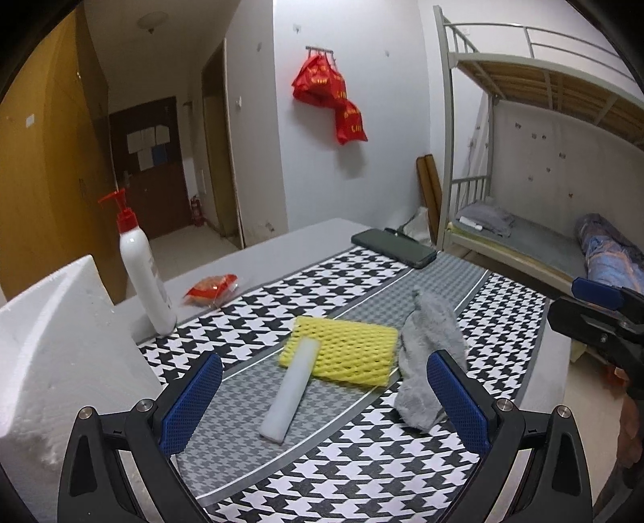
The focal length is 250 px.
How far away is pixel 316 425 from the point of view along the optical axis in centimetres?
18.5

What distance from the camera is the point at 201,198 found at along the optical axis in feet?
10.17

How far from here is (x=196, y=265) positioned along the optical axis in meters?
2.15

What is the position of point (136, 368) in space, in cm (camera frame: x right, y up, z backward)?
(-16.5, -7.8, -16.2)

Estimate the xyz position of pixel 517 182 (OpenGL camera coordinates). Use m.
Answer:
(1.600, 0.810, -1.460)

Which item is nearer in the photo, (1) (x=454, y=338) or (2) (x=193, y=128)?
(1) (x=454, y=338)

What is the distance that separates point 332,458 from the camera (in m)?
0.16

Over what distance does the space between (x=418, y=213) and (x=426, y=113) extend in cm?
99.8

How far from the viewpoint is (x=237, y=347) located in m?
0.27

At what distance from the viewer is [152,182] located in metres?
2.67

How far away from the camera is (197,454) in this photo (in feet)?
0.50

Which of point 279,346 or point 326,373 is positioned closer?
point 326,373

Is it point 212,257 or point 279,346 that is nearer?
point 279,346

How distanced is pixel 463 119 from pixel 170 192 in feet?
12.09

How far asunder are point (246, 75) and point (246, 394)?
1746 mm

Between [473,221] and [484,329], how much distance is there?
1305mm

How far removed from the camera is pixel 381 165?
5.492 ft

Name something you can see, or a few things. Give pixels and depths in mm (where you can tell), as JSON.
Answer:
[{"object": "white foam stick", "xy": [291, 389], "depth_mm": 203}, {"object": "yellow foam net", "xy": [346, 349]}, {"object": "red snack packet", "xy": [211, 285], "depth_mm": 342}, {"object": "white styrofoam box", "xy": [52, 354]}, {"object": "bunk bed", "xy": [537, 245]}, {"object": "black phone", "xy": [395, 248], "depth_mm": 440}]
